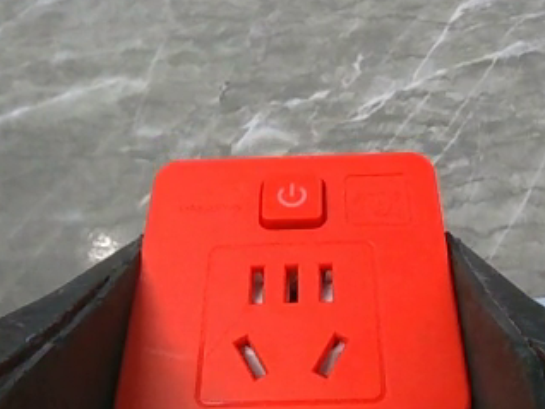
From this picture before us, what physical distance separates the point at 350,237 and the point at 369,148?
12.8 centimetres

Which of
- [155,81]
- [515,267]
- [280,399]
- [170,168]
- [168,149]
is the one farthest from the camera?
[155,81]

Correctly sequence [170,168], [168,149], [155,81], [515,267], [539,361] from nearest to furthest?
[539,361]
[170,168]
[515,267]
[168,149]
[155,81]

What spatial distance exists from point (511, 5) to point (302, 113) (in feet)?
0.35

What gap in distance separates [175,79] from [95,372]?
192mm

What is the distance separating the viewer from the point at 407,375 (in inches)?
4.34

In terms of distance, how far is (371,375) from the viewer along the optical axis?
11.1 cm

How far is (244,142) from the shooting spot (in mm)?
262

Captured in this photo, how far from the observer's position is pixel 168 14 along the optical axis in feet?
1.03

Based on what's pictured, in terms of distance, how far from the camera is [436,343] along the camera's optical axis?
11.3cm

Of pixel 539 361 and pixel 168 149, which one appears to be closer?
pixel 539 361

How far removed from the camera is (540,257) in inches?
8.47

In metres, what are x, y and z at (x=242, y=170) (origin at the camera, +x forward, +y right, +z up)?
(0.141, -0.006, 0.007)

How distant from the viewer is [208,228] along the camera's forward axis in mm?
133

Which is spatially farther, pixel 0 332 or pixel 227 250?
pixel 227 250

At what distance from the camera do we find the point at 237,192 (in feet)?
0.45

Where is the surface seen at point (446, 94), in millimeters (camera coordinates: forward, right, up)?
(261, 69, 43)

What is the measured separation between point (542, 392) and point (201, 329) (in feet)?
0.20

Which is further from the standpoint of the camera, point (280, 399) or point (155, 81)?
point (155, 81)

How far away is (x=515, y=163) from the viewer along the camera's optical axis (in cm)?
23.7

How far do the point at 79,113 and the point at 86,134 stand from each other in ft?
0.04

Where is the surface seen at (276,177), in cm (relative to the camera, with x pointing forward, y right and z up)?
(13.6, 0.1, 0.6)
